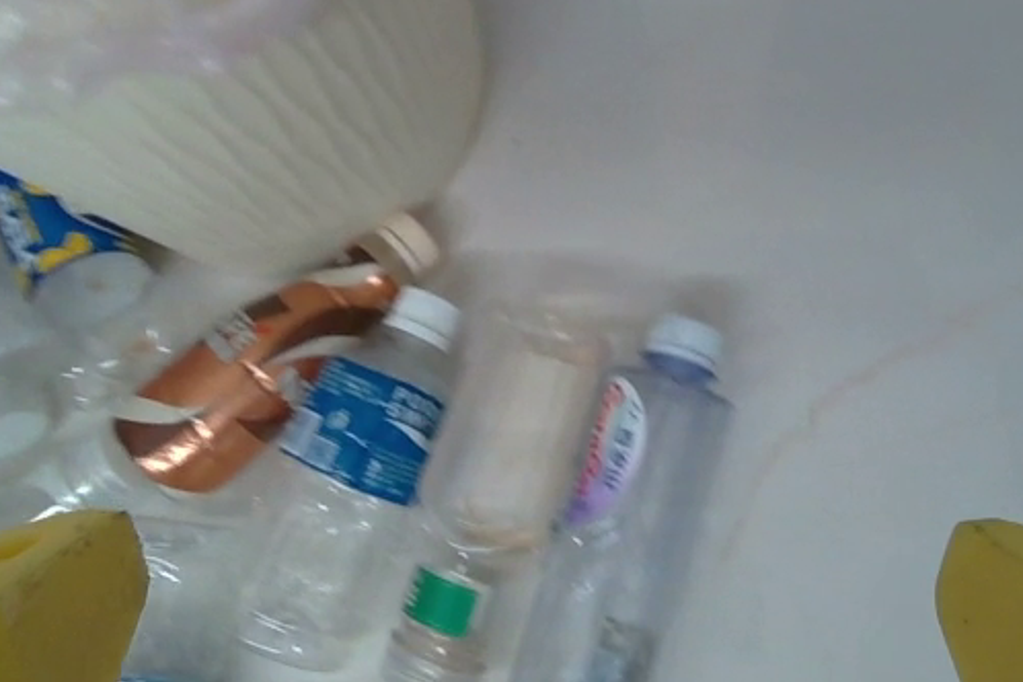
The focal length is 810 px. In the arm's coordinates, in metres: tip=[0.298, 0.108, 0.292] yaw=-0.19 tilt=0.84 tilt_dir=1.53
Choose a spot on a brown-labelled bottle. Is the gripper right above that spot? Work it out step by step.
Brown-labelled bottle: at (214, 409)
Spot straight below the gripper: (633, 566)
Gap right in the picture ≈ -0.176 m
Gap up in the picture ≈ 0.062 m
Picture right, in the arm's axes = (cos(yaw), sin(yaw)) = (cos(-0.19), sin(-0.19)) = (0.982, -0.189)
Picture up, in the arm's axes = (-sin(yaw), cos(yaw)) = (0.189, 0.982)
Move = gap right * picture right + gap up * picture up = -0.176 * (0.982, -0.189) + 0.062 * (0.189, 0.982) = (-0.161, 0.094) m
New position = tip + move = (0.298, 0.108) + (-0.161, 0.094) = (0.137, 0.202) m
Distance to move = sqrt((-0.161)^2 + 0.094^2) = 0.186 m
Lined up (within 0.02 m)? 0.186 >= 0.02, so no
